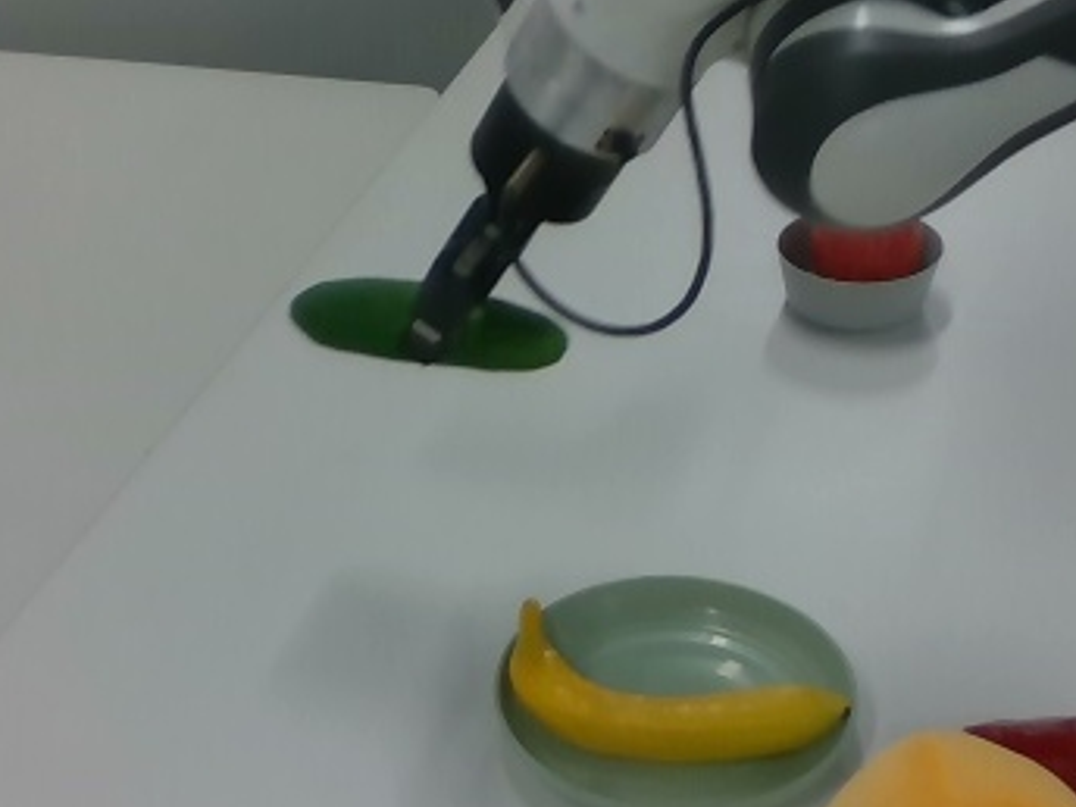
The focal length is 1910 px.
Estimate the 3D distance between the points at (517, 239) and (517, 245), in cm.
0.3
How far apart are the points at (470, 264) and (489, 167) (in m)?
0.049
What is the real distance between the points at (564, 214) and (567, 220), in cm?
0.6
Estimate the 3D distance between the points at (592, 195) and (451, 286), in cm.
8.4
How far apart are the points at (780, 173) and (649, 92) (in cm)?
8.7
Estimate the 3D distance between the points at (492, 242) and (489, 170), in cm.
3.8
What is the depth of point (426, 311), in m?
1.004
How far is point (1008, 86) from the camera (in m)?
0.803
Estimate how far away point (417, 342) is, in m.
1.039
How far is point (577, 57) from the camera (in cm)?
89.0
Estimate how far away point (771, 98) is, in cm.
83.1
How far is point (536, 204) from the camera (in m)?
0.956
